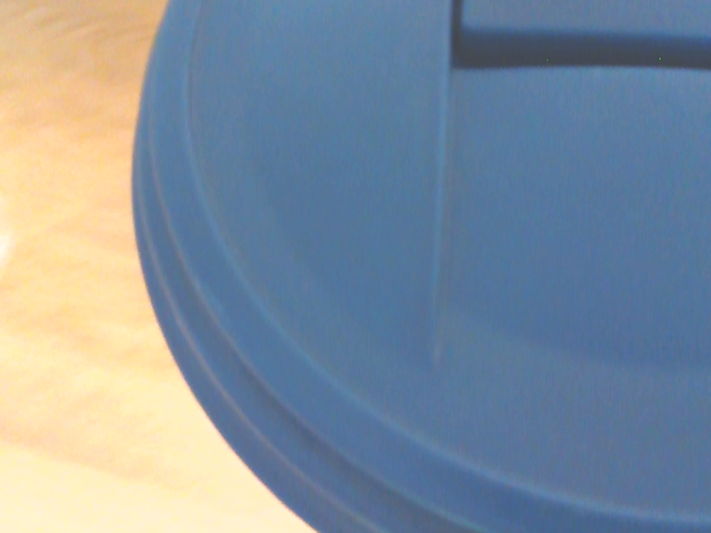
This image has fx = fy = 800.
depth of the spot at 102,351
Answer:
39.3 centimeters
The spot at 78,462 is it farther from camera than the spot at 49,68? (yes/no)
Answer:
No
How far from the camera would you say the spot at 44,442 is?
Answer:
37.9 centimeters
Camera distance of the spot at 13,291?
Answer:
40.0 centimeters
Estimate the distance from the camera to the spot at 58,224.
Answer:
41.2 centimeters
